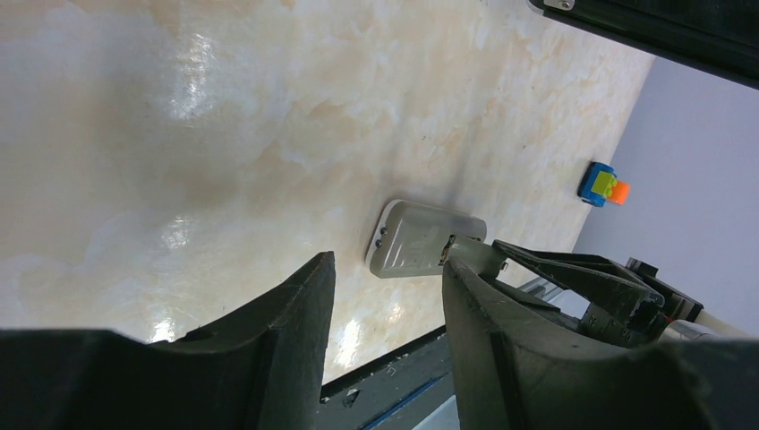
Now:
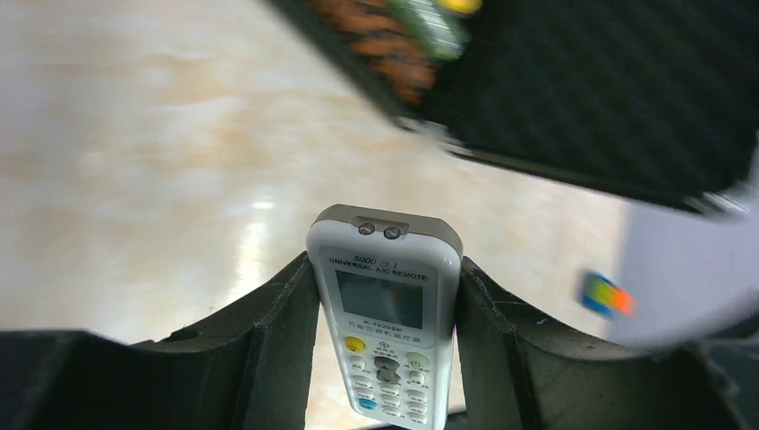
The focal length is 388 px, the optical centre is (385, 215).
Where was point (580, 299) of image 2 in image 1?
[582, 192]
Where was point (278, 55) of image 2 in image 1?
out of view
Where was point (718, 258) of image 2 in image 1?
[717, 148]
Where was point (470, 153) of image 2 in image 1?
[576, 12]
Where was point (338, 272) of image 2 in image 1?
moved
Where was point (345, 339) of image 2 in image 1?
moved
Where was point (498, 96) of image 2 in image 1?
out of view
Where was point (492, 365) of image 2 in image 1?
on the gripper
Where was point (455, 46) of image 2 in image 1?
out of view
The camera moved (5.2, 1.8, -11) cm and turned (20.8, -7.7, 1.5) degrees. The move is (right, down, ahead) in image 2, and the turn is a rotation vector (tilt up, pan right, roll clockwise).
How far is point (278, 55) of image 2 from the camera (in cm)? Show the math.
In image 1: out of view, so can't triangulate
Depth ≈ 26.2 cm
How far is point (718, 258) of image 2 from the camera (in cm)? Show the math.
In image 1: (717, 148)
Lens distortion: small
With the camera's turn undone = (717, 148) rotated by (-20.8, 7.7, -1.5) degrees = (819, 280)
Disparity in x = 819 - 718 = 101 px
Pixels from centre = 819 - 385 = 434 px
Depth = (focal length × move right - pixels from centre × move ahead) / disparity = (388 × 5.2 - 434 × (-11)) / 101 = (2017.6 - (-4774)) / 101 = 6791.6 / 101 = 67.2 cm
